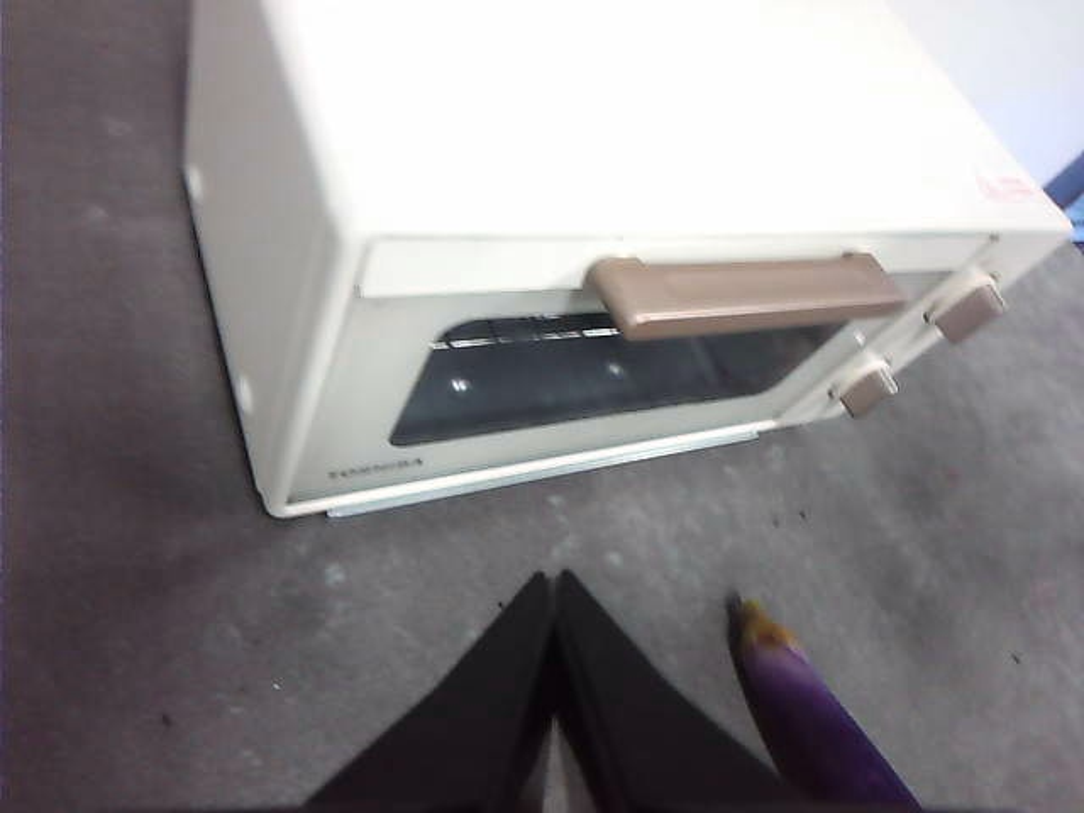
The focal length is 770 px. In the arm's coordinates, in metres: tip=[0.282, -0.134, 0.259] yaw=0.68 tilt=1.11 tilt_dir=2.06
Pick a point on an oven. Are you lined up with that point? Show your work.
Oven: pixel (510, 170)
Going straight down, the gripper lands: below the picture
Offset right in the picture ≈ -0.008 m
Offset up in the picture ≈ 0.141 m
Picture right, in the arm's axes = (cos(yaw), sin(yaw)) = (cos(0.68), sin(0.68)) = (0.778, 0.629)
Picture up, in the arm's axes = (-sin(yaw), cos(yaw)) = (-0.629, 0.778)
Move = offset right * picture right + offset up * picture up = -0.008 * (0.778, 0.629) + 0.141 * (-0.629, 0.778) = (-0.095, 0.105) m
New position = tip + move = (0.282, -0.134) + (-0.095, 0.105) = (0.187, -0.029) m
Length of the move = sqrt((-0.095)^2 + 0.105^2) = 0.142 m
Lined up (within 0.02 m)? 0.142 >= 0.02, so no
